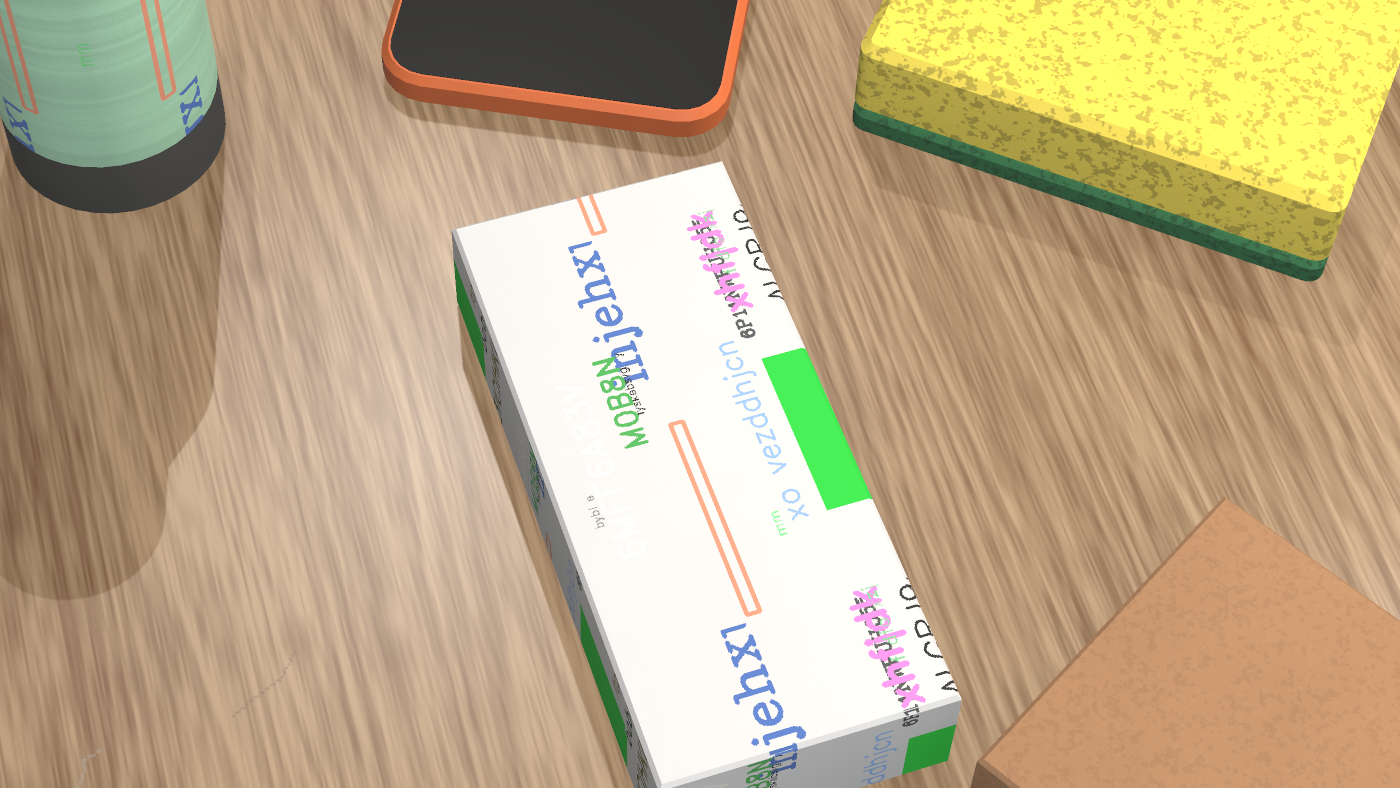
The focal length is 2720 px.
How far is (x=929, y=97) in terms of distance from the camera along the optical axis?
0.551 metres

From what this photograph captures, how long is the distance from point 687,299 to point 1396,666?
14.5 cm

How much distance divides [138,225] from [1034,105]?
0.597ft

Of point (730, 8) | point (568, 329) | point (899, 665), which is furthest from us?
point (730, 8)

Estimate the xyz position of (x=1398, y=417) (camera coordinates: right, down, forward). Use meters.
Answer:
(0.137, 0.005, 0.532)

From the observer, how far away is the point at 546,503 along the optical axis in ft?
1.622

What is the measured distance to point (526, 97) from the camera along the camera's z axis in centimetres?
56.2

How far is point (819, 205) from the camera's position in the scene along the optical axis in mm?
557

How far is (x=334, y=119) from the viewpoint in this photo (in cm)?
56.7

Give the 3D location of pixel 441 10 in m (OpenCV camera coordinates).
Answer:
(-0.055, -0.081, 0.573)

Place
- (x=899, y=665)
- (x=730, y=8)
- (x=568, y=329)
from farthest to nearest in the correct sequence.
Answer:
1. (x=730, y=8)
2. (x=568, y=329)
3. (x=899, y=665)

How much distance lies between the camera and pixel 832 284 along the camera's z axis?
54.6 cm

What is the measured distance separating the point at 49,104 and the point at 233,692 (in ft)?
0.399

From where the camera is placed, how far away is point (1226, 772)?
1.519ft

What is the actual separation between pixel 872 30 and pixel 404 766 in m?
0.178

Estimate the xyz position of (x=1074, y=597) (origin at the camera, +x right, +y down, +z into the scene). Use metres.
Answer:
(0.070, 0.038, 0.507)

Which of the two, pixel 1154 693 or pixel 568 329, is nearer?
pixel 1154 693

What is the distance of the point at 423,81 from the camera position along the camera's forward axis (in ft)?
1.849

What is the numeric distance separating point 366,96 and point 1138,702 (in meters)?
0.211

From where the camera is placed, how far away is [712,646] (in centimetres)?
47.1

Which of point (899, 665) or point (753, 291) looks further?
point (753, 291)

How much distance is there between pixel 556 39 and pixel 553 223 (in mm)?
64
